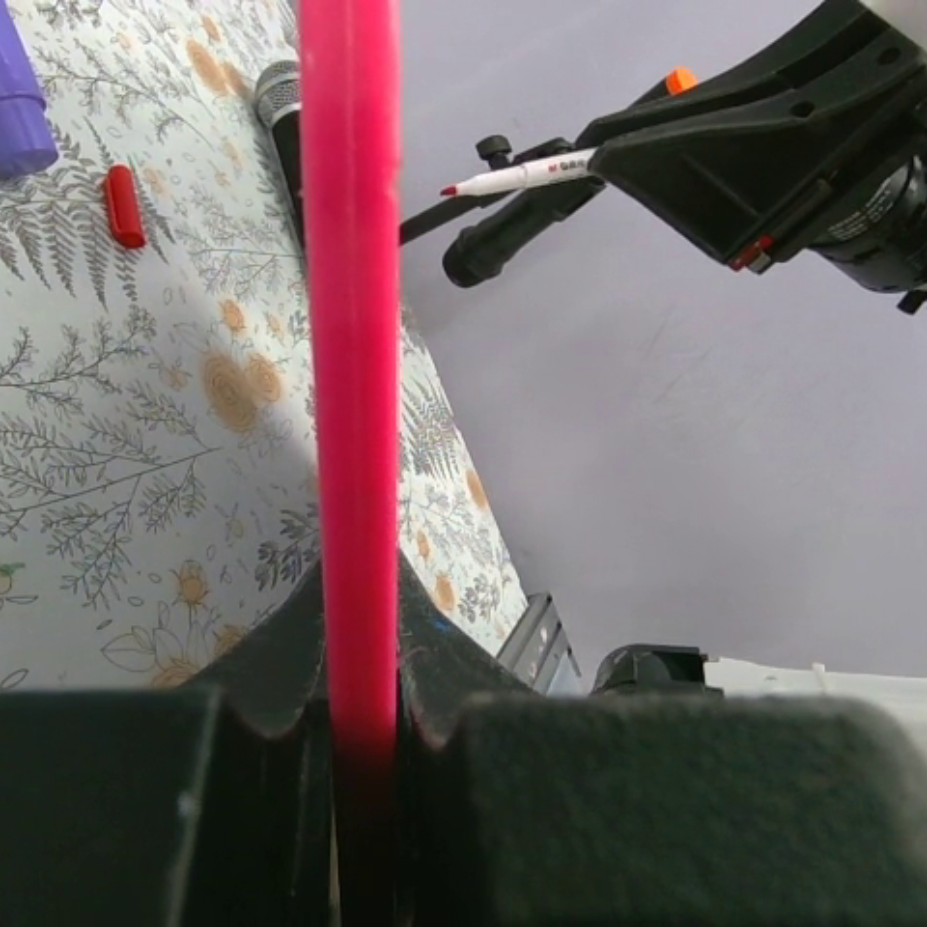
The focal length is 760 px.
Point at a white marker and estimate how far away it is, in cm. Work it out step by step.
Location: (545, 172)
Endpoints: (443, 194), (590, 162)
Span in pixels = √((590 - 443)² + (194 - 162)²) = 150 px
True span ≈ 6.2 cm
Distance = focal length · true span / span in pixels = 760 · 6.2 / 150 = 31.4 cm
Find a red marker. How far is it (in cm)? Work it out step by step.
Location: (120, 184)
Endpoints: (115, 167), (130, 247)
Span in pixels = √((130 - 115)² + (247 - 167)²) = 81 px
True span ≈ 4.0 cm
Distance = focal length · true span / span in pixels = 760 · 4.0 / 81 = 37.5 cm
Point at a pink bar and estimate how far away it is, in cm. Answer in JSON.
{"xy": [352, 68], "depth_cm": 4.9}
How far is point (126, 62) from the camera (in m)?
0.42
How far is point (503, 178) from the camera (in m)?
0.31
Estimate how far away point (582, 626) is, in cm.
76.5
